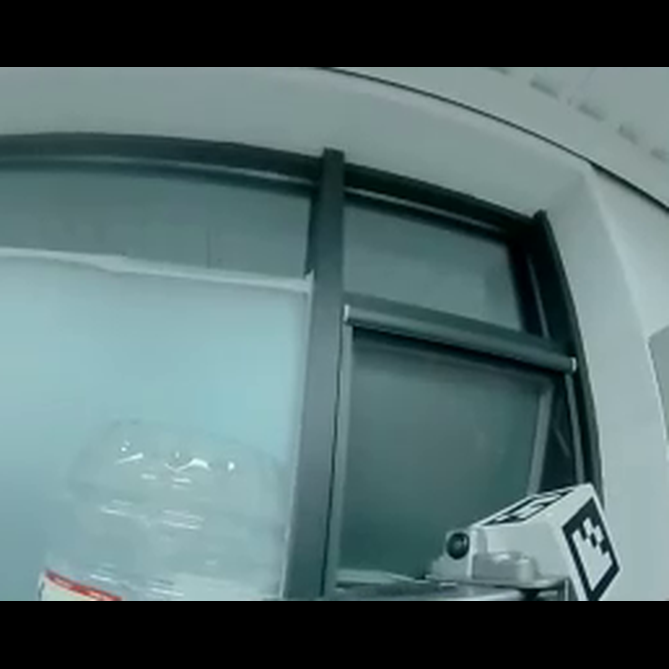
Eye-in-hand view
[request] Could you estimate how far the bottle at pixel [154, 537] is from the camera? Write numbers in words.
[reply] Twenty-six centimetres
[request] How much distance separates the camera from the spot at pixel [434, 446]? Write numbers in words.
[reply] One hundred eighteen centimetres
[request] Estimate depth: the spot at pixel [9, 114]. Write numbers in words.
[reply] One hundred nineteen centimetres
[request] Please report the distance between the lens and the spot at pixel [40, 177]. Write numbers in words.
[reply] One hundred thirty-five centimetres
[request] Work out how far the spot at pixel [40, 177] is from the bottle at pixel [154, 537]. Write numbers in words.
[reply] One hundred seventy-five centimetres
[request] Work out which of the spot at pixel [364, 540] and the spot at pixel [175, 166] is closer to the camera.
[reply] The spot at pixel [364, 540]
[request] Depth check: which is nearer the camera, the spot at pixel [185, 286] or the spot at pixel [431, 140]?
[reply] The spot at pixel [185, 286]
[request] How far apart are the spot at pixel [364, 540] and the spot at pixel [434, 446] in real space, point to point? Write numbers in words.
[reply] Thirty-six centimetres
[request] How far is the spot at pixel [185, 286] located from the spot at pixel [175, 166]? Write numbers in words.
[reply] Sixty-two centimetres
